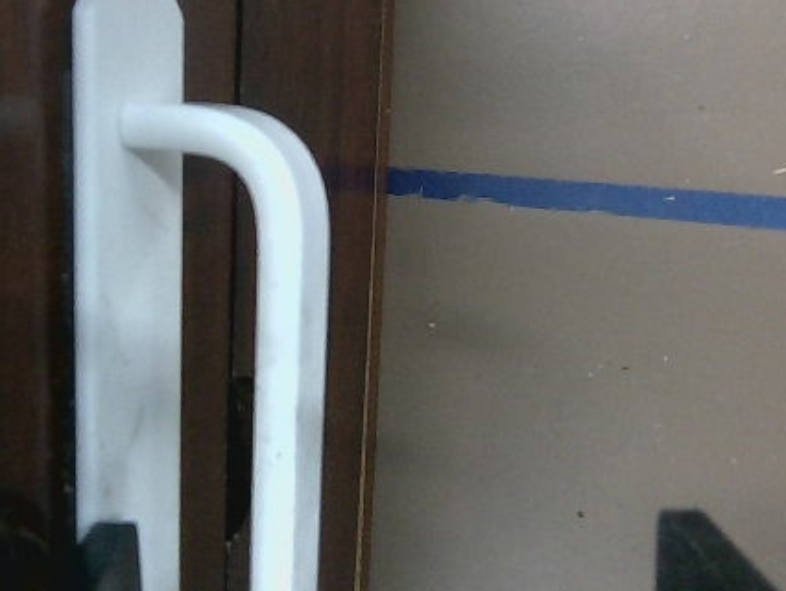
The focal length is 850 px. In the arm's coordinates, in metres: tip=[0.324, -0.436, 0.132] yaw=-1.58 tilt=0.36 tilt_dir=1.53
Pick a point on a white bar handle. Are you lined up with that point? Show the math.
White bar handle: at (288, 333)
Where the gripper would land: (508, 361)
Gap right in the picture: about -0.007 m
Gap up in the picture: about 0.044 m
Picture right, in the arm's axes = (cos(yaw), sin(yaw)) = (cos(-1.58), sin(-1.58)) = (-0.009, -1.000)
Picture up, in the arm's axes = (-sin(yaw), cos(yaw)) = (1.000, -0.009)
Move = gap right * picture right + gap up * picture up = -0.007 * (-0.009, -1.000) + 0.044 * (1.000, -0.009) = (0.044, 0.007) m
Goal = tip + move = (0.324, -0.436) + (0.044, 0.007) = (0.368, -0.429) m
Length of the move = sqrt(0.044^2 + 0.007^2) = 0.045 m
Lined up (within 0.02 m)? 0.045 >= 0.02, so no
